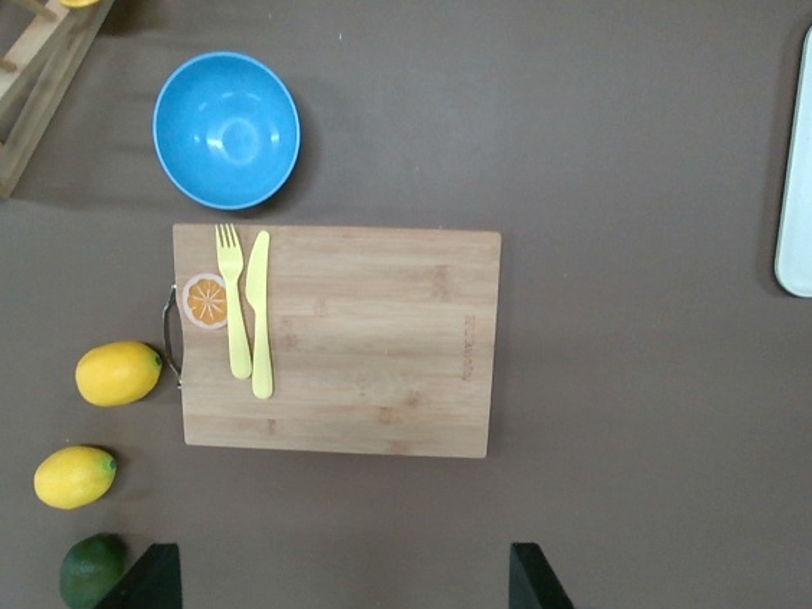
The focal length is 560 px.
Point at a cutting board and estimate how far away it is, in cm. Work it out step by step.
Position in the image: (377, 354)
Edges: (181, 335), (495, 345)
Size in the image = √((495 − 181)² + (345 − 335)²) = 314 px
Real size ≈ 32.3 cm
Distance = focal length × real size ÷ size in the image = 560 × 32.3 ÷ 314 = 57.6 cm
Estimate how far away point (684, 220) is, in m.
0.545
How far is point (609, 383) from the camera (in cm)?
58.3
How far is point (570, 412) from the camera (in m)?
0.591
